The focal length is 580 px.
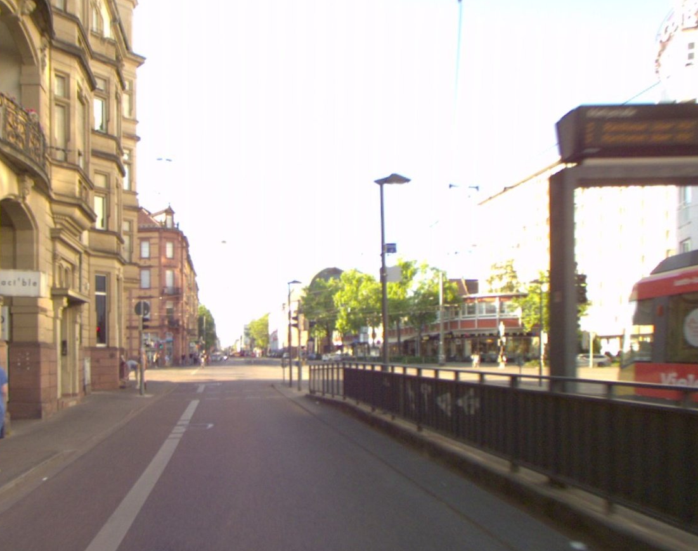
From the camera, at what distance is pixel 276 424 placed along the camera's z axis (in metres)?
12.6

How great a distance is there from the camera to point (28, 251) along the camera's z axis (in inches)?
491

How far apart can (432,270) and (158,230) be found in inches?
1328

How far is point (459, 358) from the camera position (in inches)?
2929

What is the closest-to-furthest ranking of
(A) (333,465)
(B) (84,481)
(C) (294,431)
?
(B) (84,481) < (A) (333,465) < (C) (294,431)

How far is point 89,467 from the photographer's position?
7869mm

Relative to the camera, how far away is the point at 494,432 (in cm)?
629

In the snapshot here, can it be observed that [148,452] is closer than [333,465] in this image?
No

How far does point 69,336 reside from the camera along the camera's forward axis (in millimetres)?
15327

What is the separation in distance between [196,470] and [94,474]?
1.49 m

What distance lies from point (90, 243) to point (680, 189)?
2032 centimetres

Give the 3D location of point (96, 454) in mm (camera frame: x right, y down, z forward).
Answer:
(-4424, 3072, 9084)

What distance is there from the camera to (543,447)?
207 inches

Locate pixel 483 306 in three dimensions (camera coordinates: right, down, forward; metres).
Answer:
(14.57, 4.01, 72.50)

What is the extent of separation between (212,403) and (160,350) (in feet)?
169

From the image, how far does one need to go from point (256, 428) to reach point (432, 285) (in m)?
63.7

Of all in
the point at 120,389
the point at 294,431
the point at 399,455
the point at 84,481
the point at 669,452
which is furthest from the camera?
the point at 120,389

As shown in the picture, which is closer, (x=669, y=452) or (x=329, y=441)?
(x=669, y=452)

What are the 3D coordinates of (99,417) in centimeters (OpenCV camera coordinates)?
(-642, 357, 1348)

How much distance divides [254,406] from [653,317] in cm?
999

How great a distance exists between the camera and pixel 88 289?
2054 centimetres

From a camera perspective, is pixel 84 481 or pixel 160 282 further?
pixel 160 282

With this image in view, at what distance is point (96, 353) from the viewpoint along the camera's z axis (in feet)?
68.4
